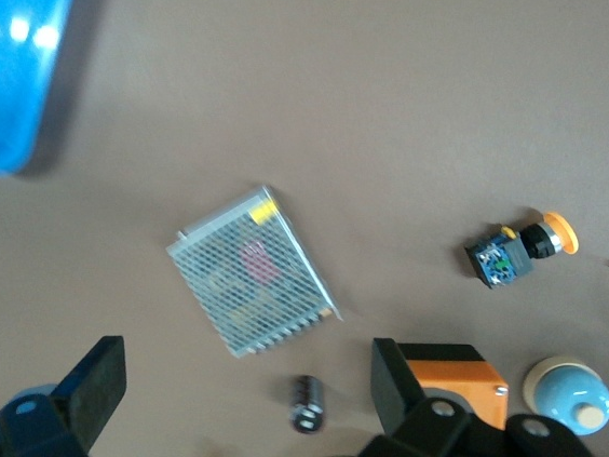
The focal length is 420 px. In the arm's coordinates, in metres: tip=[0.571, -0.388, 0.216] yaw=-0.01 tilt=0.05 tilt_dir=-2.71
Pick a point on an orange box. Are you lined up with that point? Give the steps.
Orange box: pixel (455, 372)
Where the gripper would land: (273, 253)
Offset right in the image ≈ 0.146 m
Offset up in the image ≈ -0.096 m
Image right, in the arm's axes = (cos(yaw), sin(yaw)) = (cos(-0.01), sin(-0.01)) = (1.000, -0.010)
Image up, in the arm's axes = (-sin(yaw), cos(yaw)) = (0.010, 1.000)
Move = offset right * image right + offset up * image up = 0.146 * (1.000, -0.010) + (-0.096) * (0.010, 1.000) = (0.145, -0.097) m
Goal = tip + move = (0.571, -0.388) + (0.145, -0.097) = (0.716, -0.485) m
Length of the move = sqrt(0.145^2 + (-0.097)^2) = 0.174 m
Lined up (within 0.02 m)? 0.174 >= 0.02, so no
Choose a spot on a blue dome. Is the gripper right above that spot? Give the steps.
Blue dome: pixel (570, 395)
Where the gripper would land: (273, 253)
Offset right in the image ≈ 0.248 m
Offset up in the image ≈ -0.126 m
Image right, in the arm's axes = (cos(yaw), sin(yaw)) = (cos(-0.01), sin(-0.01)) = (1.000, -0.010)
Image up, in the arm's axes = (-sin(yaw), cos(yaw)) = (0.010, 1.000)
Move = offset right * image right + offset up * image up = 0.248 * (1.000, -0.010) + (-0.126) * (0.010, 1.000) = (0.247, -0.128) m
Goal = tip + move = (0.571, -0.388) + (0.247, -0.128) = (0.818, -0.516) m
Length of the move = sqrt(0.247^2 + (-0.128)^2) = 0.278 m
Lined up (within 0.02 m)? 0.278 >= 0.02, so no
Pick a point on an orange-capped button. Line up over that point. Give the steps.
Orange-capped button: pixel (522, 250)
Where the gripper would land: (273, 253)
Offset right in the image ≈ 0.207 m
Offset up in the image ≈ -0.002 m
Image right, in the arm's axes = (cos(yaw), sin(yaw)) = (cos(-0.01), sin(-0.01)) = (1.000, -0.010)
Image up, in the arm's axes = (-sin(yaw), cos(yaw)) = (0.010, 1.000)
Move = offset right * image right + offset up * image up = 0.207 * (1.000, -0.010) + (-0.002) * (0.010, 1.000) = (0.207, -0.004) m
Goal = tip + move = (0.571, -0.388) + (0.207, -0.004) = (0.778, -0.392) m
Length of the move = sqrt(0.207^2 + (-0.004)^2) = 0.207 m
Lined up to begin with (within 0.02 m)? 0.207 >= 0.02, so no
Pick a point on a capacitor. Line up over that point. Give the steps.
Capacitor: pixel (306, 404)
Where the gripper would land: (273, 253)
Offset right in the image ≈ 0.026 m
Offset up in the image ≈ -0.131 m
Image right, in the arm's axes = (cos(yaw), sin(yaw)) = (cos(-0.01), sin(-0.01)) = (1.000, -0.010)
Image up, in the arm's axes = (-sin(yaw), cos(yaw)) = (0.010, 1.000)
Move = offset right * image right + offset up * image up = 0.026 * (1.000, -0.010) + (-0.131) * (0.010, 1.000) = (0.025, -0.131) m
Goal = tip + move = (0.571, -0.388) + (0.025, -0.131) = (0.596, -0.519) m
Length of the move = sqrt(0.025^2 + (-0.131)^2) = 0.133 m
Lined up to begin with (within 0.02 m)? 0.133 >= 0.02, so no
